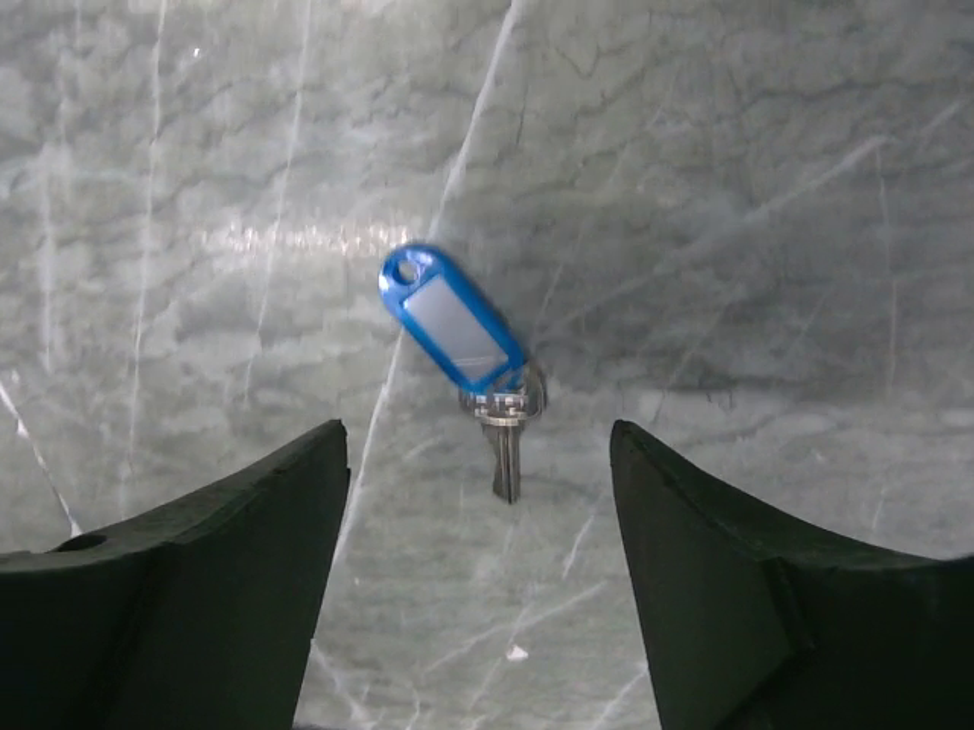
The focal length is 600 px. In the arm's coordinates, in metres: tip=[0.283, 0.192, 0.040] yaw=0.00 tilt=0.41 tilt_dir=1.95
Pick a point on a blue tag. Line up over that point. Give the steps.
Blue tag: pixel (428, 292)
Going straight down, the gripper lands at: (493, 387)
Offset right in the image ≈ -0.017 m
Offset up in the image ≈ 0.029 m
Image right, in the arm's axes = (cos(yaw), sin(yaw)) = (cos(0.00), sin(0.00)) = (1.000, 0.000)
Image up, in the arm's axes = (-sin(yaw), cos(yaw)) = (0.000, 1.000)
Move = offset right × image right + offset up × image up = -0.017 × (1.000, 0.000) + 0.029 × (0.000, 1.000) = (-0.017, 0.029) m
New position = tip + move = (0.283, 0.192) + (-0.017, 0.029) = (0.266, 0.221) m
Length of the move = √((-0.017)² + 0.029²) = 0.034 m
Lined up before the move (within 0.02 m)? 0.034 ≥ 0.02, so no
